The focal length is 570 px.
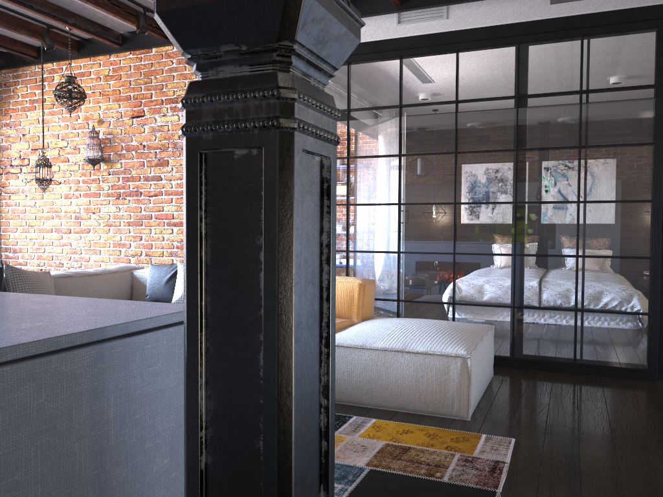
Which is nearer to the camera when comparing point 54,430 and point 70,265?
point 54,430

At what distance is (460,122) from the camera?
424 centimetres

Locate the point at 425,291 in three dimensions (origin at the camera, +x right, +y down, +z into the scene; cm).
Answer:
(72, 30, 438)

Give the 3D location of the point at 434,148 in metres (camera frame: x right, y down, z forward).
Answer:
(0.78, -0.78, 4.31)

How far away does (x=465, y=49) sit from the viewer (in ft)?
13.8

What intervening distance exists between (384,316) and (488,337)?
1065 mm

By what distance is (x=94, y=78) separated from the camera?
5311 mm

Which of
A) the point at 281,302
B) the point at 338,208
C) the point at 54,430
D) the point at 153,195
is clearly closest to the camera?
the point at 281,302

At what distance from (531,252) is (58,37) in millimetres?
4430

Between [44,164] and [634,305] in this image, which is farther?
[44,164]

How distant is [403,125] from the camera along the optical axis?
14.4ft

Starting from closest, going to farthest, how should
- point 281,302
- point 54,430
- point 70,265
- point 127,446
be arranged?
point 281,302 → point 54,430 → point 127,446 → point 70,265

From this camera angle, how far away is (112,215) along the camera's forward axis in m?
5.28

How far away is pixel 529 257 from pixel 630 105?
1.20 meters

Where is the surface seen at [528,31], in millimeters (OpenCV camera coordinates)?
(1374, -1545, 4015)

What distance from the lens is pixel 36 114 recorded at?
561 centimetres

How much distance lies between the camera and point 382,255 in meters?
4.50

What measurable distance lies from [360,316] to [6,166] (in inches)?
163

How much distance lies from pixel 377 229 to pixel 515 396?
1.67 meters

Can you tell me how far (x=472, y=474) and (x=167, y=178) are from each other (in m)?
3.72

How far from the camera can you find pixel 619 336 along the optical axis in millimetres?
3875

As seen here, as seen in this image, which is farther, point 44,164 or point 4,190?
point 4,190

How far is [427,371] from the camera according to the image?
3.03 metres
